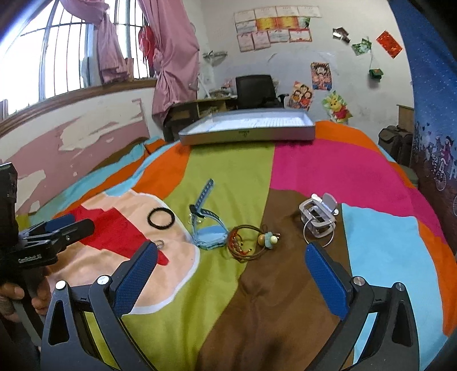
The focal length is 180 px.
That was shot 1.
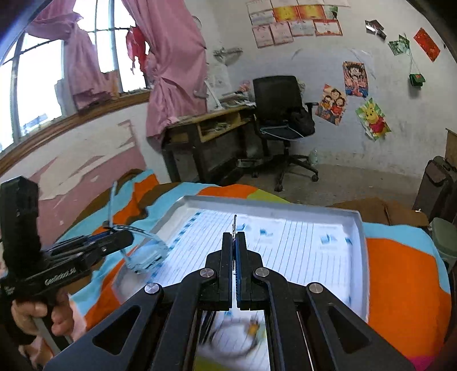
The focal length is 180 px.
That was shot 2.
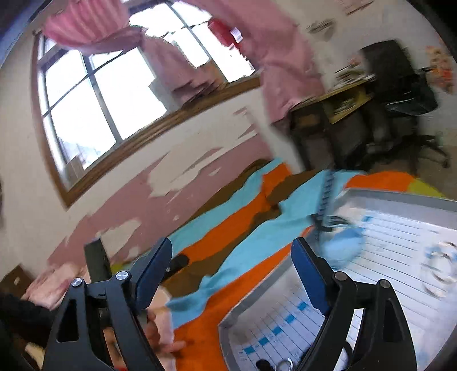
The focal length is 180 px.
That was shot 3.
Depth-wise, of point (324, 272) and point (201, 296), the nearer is point (324, 272).
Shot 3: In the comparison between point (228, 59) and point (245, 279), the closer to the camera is point (245, 279).
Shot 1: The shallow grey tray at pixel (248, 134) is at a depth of 37.4 cm.
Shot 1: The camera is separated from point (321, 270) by 8.1 cm.
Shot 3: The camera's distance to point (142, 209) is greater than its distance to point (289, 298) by 70.3 cm.
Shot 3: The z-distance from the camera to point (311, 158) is 106.8 cm.
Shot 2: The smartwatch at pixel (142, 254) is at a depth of 18.7 cm.
